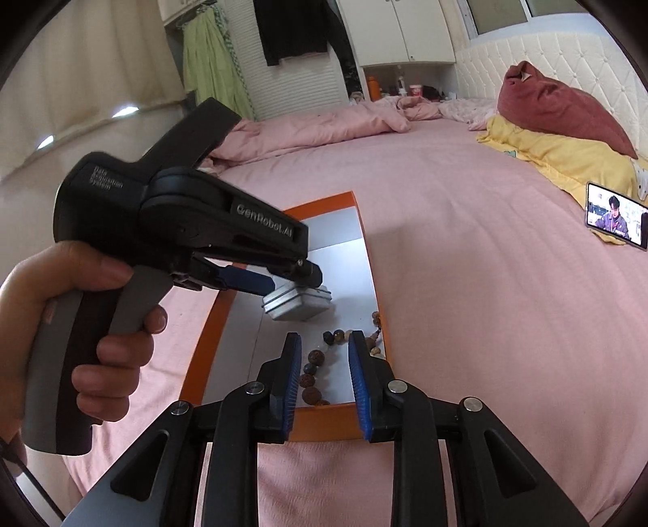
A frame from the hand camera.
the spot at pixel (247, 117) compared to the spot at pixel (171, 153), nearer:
the spot at pixel (171, 153)
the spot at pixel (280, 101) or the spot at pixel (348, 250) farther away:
the spot at pixel (280, 101)
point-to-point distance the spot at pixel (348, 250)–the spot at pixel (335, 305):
89 millimeters
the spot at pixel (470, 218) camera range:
298 millimeters
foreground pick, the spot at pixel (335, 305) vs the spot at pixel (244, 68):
the spot at pixel (335, 305)
